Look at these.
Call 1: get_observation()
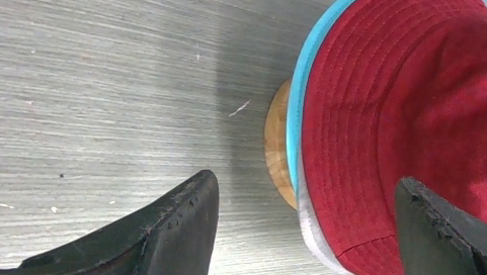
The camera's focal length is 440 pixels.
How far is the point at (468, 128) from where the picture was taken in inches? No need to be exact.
8
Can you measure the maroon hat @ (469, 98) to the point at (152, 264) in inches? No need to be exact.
7
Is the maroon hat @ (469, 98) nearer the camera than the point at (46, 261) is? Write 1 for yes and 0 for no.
0
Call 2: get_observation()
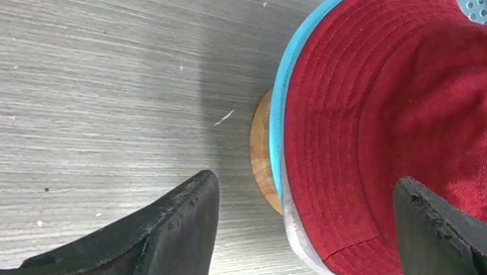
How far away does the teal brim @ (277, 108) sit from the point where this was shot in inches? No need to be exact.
12
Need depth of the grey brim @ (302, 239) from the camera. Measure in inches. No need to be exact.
12
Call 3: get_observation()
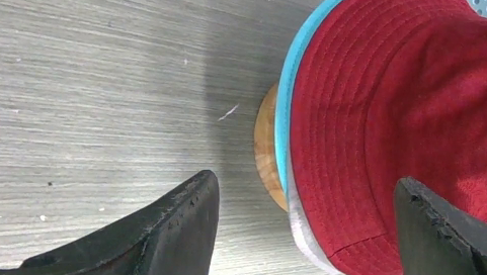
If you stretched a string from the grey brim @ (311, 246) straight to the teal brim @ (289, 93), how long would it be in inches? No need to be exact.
4
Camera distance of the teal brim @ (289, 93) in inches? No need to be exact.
11
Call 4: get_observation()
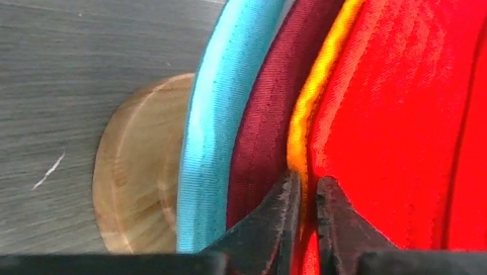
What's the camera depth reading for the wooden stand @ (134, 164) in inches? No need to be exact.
11
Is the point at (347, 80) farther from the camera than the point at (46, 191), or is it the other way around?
point at (46, 191)
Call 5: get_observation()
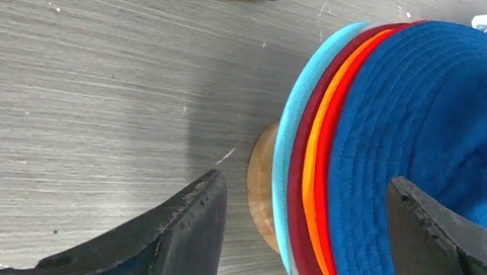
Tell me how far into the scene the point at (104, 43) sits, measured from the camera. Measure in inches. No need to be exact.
14
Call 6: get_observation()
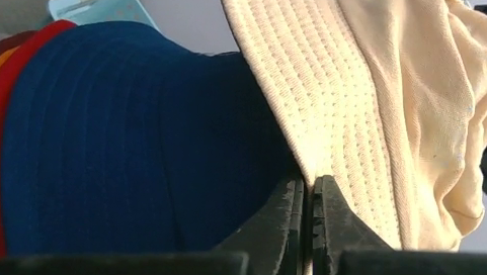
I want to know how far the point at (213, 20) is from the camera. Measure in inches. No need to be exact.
33
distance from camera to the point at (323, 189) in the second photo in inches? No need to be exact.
11
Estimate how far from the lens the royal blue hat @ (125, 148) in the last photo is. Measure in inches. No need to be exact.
7
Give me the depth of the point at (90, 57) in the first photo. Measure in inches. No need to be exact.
13
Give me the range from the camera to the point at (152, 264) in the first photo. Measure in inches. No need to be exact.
4
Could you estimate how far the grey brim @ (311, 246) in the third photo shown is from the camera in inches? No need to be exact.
12
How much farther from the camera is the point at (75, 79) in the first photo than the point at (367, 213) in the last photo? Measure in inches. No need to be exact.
7
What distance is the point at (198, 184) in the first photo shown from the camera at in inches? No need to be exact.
5
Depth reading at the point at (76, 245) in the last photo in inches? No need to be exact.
6
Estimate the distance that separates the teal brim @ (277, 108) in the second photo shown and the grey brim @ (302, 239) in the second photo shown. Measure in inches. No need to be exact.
4
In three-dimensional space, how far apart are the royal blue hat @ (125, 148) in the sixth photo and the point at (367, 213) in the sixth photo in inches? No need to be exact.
4
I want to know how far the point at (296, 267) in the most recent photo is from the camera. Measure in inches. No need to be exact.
3
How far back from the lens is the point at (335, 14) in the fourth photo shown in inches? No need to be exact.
6
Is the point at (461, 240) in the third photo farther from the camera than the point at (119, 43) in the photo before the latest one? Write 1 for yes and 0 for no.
0
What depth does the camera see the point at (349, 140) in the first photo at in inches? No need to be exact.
10
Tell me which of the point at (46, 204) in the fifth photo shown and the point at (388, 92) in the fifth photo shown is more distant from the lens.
point at (46, 204) in the fifth photo shown
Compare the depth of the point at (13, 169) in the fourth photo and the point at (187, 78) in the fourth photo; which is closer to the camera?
point at (13, 169) in the fourth photo
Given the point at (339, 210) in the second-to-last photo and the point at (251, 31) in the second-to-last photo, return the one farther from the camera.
point at (251, 31) in the second-to-last photo
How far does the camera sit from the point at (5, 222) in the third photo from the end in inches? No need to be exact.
9
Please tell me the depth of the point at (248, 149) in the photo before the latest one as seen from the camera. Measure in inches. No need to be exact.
16
